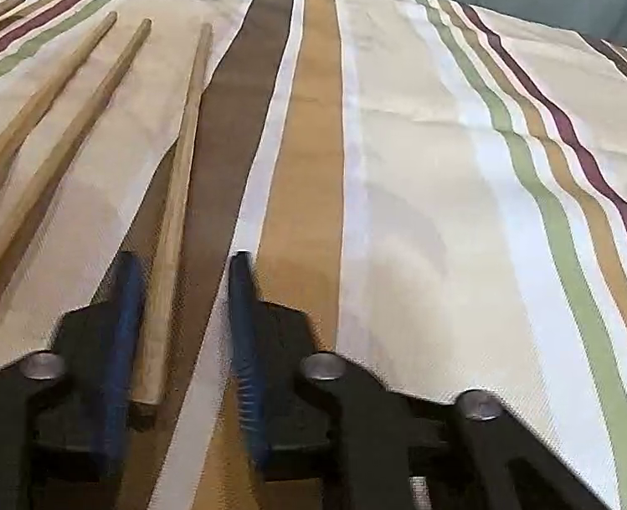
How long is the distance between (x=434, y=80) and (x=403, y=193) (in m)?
0.12

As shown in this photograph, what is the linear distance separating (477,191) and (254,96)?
0.11 meters

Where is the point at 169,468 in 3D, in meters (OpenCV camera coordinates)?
(-0.027, 0.045, 0.098)

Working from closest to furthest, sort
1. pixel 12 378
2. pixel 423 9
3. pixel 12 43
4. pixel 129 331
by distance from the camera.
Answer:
pixel 12 378 → pixel 129 331 → pixel 12 43 → pixel 423 9

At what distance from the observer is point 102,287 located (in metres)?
0.13

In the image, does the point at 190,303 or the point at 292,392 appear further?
the point at 190,303

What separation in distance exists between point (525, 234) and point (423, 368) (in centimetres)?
7.4

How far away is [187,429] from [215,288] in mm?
43

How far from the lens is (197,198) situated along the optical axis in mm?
161

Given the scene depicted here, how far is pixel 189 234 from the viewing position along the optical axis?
0.490ft

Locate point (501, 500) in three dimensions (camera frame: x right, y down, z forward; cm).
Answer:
(2.7, 3.4, 6.1)

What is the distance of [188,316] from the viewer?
12.8 centimetres

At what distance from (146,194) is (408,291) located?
0.284ft

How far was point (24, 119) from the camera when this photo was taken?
168mm

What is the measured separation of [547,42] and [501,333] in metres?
0.34

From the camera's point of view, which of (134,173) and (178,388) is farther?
(134,173)

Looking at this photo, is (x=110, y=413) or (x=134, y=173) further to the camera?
(x=134, y=173)

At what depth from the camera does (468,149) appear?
0.21m

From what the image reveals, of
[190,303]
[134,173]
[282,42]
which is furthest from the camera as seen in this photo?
[282,42]

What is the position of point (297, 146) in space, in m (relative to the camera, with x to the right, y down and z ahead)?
(-0.006, -0.041, 0.195)

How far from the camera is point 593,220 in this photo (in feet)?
0.61

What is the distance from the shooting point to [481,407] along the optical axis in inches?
3.12

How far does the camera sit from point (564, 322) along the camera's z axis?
0.485ft
